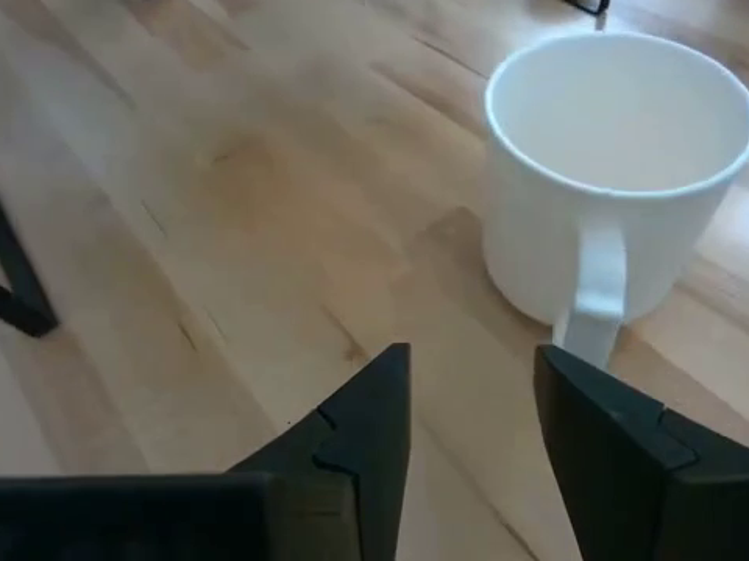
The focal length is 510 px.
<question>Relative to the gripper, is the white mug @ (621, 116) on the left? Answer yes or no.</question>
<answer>no</answer>
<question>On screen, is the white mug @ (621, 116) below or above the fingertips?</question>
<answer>above</answer>
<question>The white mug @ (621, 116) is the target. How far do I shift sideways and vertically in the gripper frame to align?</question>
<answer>right by 61 mm, up by 45 mm</answer>
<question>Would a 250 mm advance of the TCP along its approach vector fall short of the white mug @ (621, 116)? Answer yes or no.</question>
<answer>no</answer>
